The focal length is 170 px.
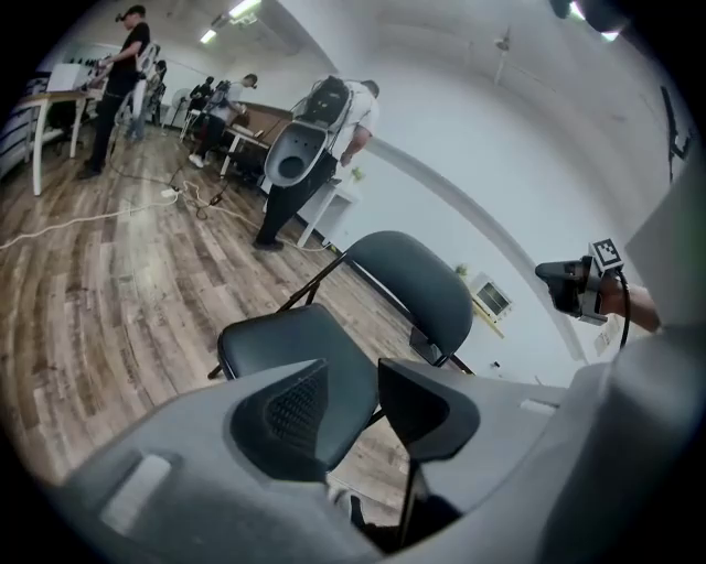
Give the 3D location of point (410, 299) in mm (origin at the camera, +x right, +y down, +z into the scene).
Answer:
(173, 56, 473)

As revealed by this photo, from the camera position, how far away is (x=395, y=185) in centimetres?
174.4

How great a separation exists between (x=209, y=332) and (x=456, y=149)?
2.47 meters

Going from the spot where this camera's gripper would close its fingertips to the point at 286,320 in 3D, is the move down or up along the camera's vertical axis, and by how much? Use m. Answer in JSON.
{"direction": "down", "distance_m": 0.061}

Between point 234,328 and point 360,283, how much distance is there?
66.24 inches

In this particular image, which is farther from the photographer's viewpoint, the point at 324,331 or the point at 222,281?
the point at 222,281

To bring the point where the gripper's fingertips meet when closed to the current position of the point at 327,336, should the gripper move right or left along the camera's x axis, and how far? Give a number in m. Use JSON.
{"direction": "left", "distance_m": 0.086}

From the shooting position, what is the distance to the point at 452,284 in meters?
0.44

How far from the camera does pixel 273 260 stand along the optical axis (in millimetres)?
1302

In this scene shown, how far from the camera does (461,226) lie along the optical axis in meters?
1.57

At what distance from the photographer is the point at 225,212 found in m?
1.38

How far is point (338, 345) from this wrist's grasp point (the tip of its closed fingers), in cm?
42.2

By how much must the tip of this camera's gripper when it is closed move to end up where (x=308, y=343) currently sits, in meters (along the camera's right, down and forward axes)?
(-0.131, 0.123, 0.332)

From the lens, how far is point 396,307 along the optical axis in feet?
6.67

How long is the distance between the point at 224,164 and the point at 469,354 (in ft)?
14.10

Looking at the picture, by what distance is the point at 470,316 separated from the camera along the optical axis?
16.13 inches

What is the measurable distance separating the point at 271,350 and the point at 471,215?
2.05 metres

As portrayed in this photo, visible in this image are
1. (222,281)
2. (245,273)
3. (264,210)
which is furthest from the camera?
(264,210)

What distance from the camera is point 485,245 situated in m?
1.50

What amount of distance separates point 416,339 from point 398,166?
1975 millimetres

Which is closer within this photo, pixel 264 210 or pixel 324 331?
pixel 324 331

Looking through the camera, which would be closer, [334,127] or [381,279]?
[381,279]

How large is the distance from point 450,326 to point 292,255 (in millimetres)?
1477

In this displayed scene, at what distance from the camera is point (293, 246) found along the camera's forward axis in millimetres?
1699

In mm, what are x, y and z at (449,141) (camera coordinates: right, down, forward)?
(1027, -1470, 1306)

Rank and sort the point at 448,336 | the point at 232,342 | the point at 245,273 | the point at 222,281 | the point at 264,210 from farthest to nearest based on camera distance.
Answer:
the point at 264,210 > the point at 245,273 > the point at 222,281 > the point at 448,336 > the point at 232,342

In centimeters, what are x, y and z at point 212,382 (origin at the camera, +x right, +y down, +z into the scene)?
(-54.4, 40.0, 47.3)
